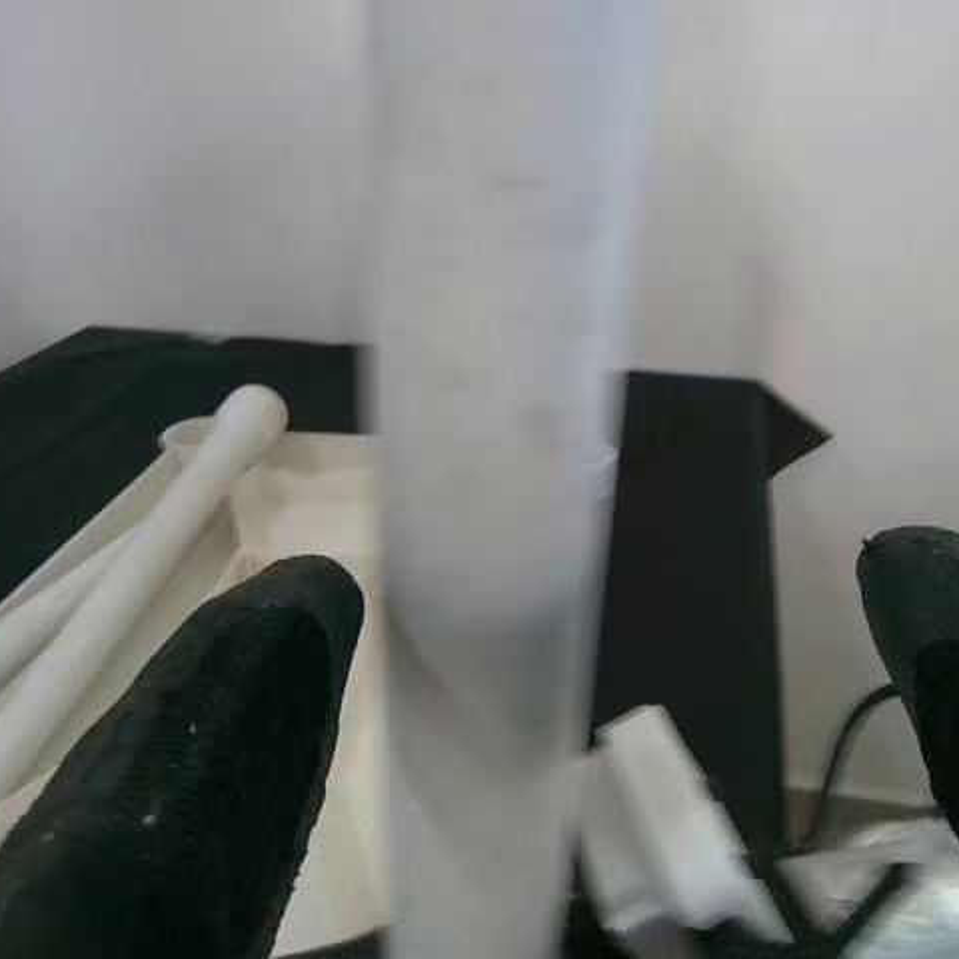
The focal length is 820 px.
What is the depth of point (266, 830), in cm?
6.9
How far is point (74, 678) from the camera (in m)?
0.432
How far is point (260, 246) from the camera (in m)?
0.858
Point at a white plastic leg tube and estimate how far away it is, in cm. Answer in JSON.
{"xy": [254, 414], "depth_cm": 62.2}
